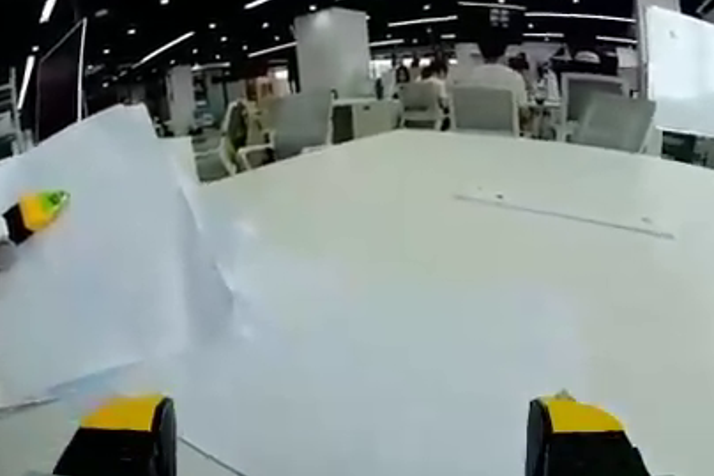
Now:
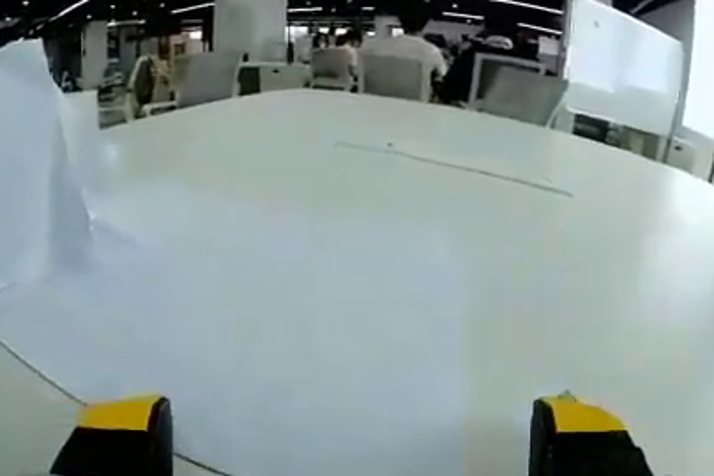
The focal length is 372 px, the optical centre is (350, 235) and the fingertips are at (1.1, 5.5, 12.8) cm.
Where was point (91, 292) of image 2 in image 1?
[236, 369]
